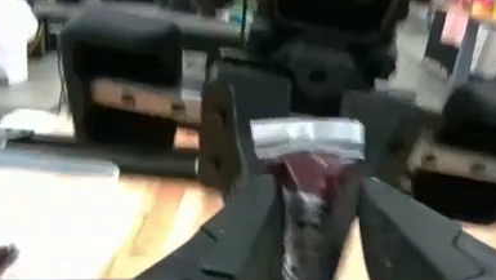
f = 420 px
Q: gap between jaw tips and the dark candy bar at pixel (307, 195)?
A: 0.3 cm from the fingertips.
